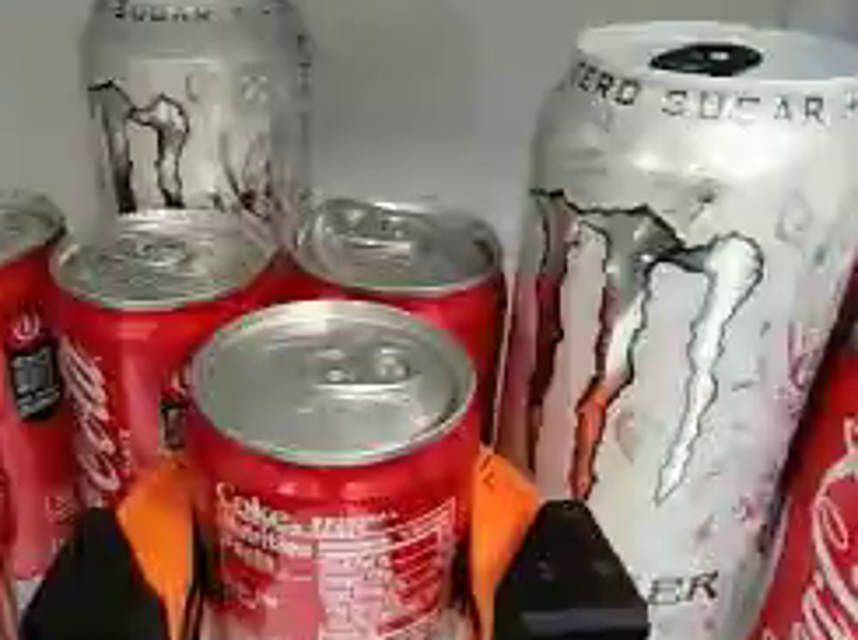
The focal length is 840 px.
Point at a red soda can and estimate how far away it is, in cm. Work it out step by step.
Location: (379, 389)
Edge pixels: (215, 554), (453, 554)
Span in the image = 453 - 215 = 238 px
Actual span ≈ 4.1 cm
Depth = focal length · actual span / span in the image = 840 · 4.1 / 238 = 14.5 cm
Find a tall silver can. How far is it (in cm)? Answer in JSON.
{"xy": [705, 159], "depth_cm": 14.7}
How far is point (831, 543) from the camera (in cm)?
17.3
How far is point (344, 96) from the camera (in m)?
0.369
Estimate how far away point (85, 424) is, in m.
0.196
